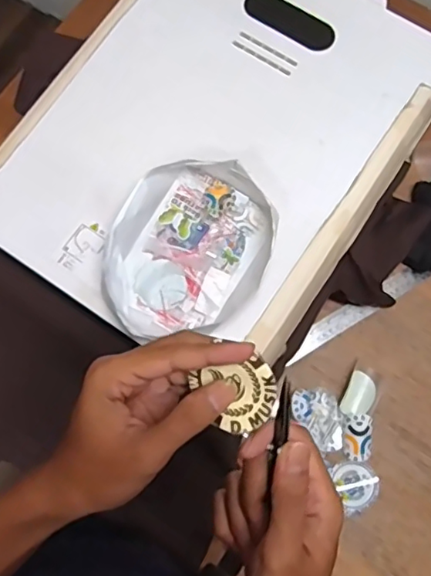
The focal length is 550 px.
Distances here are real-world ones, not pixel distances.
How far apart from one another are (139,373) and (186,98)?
429mm

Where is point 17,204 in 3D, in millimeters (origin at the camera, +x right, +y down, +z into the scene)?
(-227, -95, 637)

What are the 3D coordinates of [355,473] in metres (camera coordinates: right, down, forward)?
(0.179, 0.235, 0.709)

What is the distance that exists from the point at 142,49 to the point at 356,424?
0.542 meters

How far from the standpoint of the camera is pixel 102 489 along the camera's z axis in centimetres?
33.9

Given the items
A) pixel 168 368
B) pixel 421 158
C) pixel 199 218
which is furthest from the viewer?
pixel 421 158

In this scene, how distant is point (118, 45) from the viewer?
67.6 cm

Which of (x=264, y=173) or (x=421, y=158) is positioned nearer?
(x=264, y=173)

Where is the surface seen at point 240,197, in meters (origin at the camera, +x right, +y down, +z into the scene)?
(0.029, -0.102, 0.614)

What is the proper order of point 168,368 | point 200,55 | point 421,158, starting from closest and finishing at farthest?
point 168,368 < point 200,55 < point 421,158

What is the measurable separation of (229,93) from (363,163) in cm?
18.3

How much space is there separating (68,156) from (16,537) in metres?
0.429

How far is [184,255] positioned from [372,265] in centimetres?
27.0

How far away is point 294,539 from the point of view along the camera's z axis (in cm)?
32.3

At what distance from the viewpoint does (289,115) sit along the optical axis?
644 mm

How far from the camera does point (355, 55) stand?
0.649 m

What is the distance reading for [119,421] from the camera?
13.16 inches

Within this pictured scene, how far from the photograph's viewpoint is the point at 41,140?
2.148ft

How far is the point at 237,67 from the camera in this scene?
66.6 centimetres

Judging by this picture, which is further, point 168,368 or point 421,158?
point 421,158

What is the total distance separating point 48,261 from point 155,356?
0.325 m

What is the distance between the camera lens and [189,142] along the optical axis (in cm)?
63.9

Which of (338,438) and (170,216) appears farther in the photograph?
(338,438)
